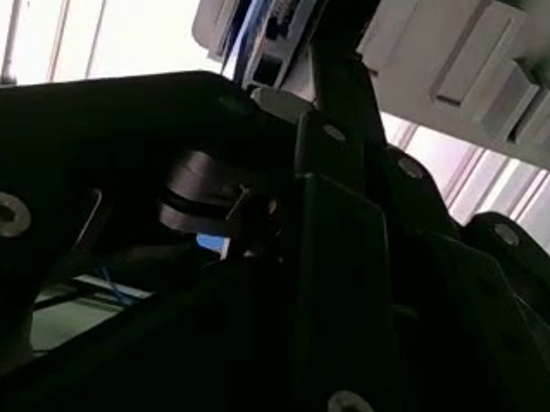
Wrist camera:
From the camera's viewpoint, is the spot at pixel (499, 250) closer in than the spot at pixel (362, 385)? Reply YES or NO.
Answer:
NO
camera to the spot at pixel (326, 140) distance pls
Give it in centimeters. Round it.
Answer:
~12 cm
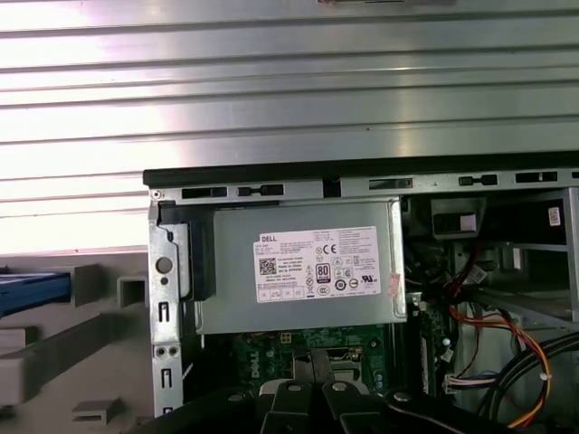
From the camera's viewpoint, is the spot at pixel (329, 274) closer in than the spot at pixel (279, 368)? Reply YES or NO.
Answer:
YES
camera to the spot at pixel (562, 366) distance pls
Give it in centimeters. Round it.
Answer:
~37 cm
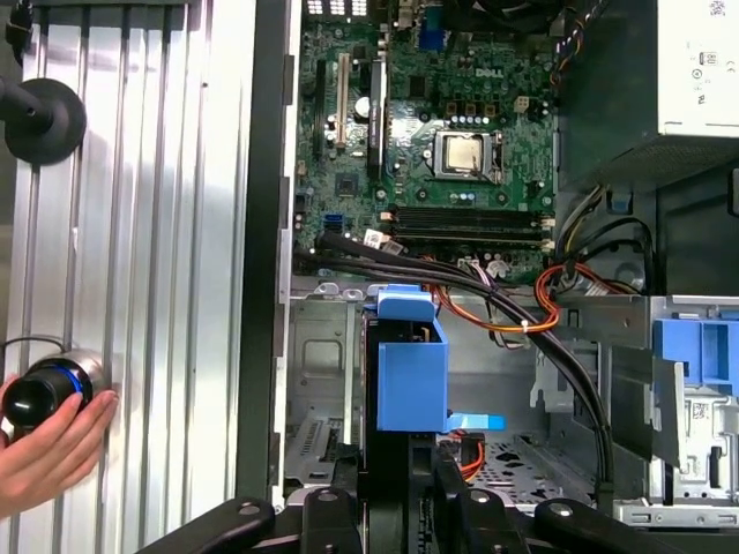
From the camera's viewpoint, is the spot at pixel (696, 25) closer in than the spot at pixel (7, 121)? Reply YES or NO.
Answer:
YES
camera to the spot at pixel (172, 226) distance pls
Give it in centimeters. Round it.
Answer:
~44 cm
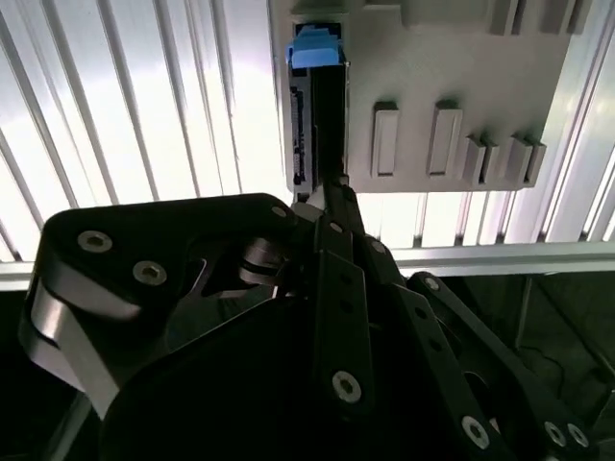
From the camera's viewpoint, is the spot at pixel (556, 358) closer in than the spot at pixel (275, 90)? Reply YES or NO.
Answer:
NO
camera to the spot at pixel (486, 270) distance pls
Give it in centimeters. Round it.
Answer:
~38 cm
